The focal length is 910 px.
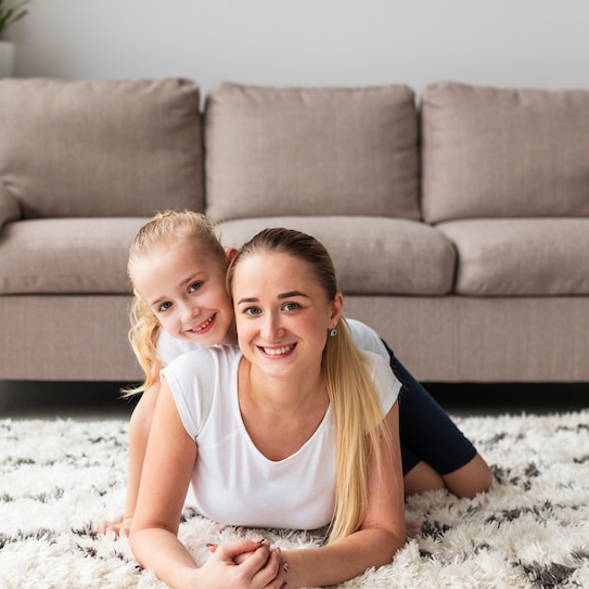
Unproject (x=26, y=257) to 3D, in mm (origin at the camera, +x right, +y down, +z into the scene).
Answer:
(-754, -104, 2561)

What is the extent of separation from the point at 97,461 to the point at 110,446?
13 cm

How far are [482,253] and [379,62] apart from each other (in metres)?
1.61

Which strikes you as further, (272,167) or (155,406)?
(272,167)

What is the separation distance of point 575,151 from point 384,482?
2.14 meters

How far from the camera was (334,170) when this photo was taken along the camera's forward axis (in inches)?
128

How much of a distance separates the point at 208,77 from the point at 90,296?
1632mm

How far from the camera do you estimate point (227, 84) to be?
339 centimetres

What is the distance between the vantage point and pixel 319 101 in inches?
130

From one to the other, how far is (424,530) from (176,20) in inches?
112

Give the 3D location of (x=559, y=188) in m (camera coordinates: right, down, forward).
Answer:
(0.94, -0.38, 3.26)

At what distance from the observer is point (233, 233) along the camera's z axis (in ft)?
8.92

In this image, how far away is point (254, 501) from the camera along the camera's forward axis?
5.13ft

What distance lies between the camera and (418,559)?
4.87 feet

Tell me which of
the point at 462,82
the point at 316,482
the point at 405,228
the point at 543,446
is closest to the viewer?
the point at 316,482

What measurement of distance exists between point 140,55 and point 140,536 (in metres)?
2.86

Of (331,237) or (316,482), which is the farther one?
(331,237)

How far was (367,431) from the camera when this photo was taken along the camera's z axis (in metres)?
1.52

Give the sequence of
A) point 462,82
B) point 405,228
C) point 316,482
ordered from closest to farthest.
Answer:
point 316,482, point 405,228, point 462,82

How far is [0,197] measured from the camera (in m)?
2.75

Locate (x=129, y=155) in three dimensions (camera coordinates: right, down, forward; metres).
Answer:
(-0.58, -0.49, 3.21)

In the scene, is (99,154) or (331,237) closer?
(331,237)

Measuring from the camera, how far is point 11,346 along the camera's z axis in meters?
2.60
